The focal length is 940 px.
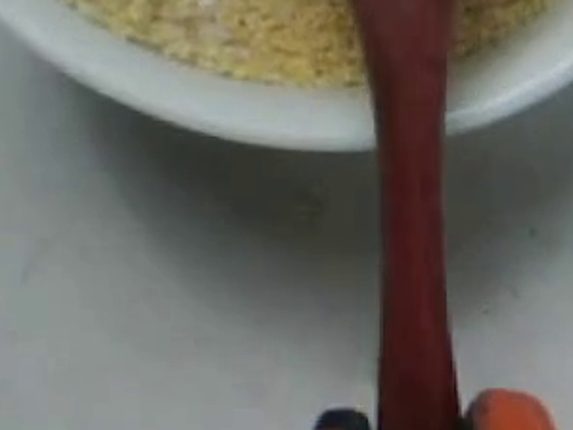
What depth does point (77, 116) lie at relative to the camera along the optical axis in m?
0.186

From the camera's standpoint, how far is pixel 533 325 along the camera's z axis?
190 mm

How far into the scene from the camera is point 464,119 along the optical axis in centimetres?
13.1

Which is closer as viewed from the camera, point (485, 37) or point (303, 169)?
point (485, 37)

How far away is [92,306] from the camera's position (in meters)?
0.188

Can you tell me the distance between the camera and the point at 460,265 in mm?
189

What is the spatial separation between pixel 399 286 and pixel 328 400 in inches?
3.39

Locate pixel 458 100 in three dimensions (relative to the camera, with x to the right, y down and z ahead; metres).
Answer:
(0.024, -0.016, 0.132)

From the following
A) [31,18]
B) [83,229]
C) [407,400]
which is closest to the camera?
[407,400]

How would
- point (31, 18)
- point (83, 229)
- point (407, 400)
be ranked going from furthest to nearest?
point (83, 229)
point (31, 18)
point (407, 400)

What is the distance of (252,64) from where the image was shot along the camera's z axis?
141mm

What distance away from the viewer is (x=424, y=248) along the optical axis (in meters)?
0.109

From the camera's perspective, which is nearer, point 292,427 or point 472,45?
point 472,45

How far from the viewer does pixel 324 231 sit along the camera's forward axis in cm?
18.8

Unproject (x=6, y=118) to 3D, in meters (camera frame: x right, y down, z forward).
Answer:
(-0.051, -0.018, 0.186)

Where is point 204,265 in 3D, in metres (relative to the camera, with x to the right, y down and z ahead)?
(-0.016, 0.010, 0.188)

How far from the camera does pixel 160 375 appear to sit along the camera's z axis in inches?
7.41

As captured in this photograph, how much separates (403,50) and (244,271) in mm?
85

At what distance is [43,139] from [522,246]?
0.313 ft

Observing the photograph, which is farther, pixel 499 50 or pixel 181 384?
pixel 181 384

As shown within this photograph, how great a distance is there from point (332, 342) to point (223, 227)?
0.031m

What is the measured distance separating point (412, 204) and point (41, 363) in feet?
0.339

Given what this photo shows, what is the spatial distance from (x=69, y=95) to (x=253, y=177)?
37mm
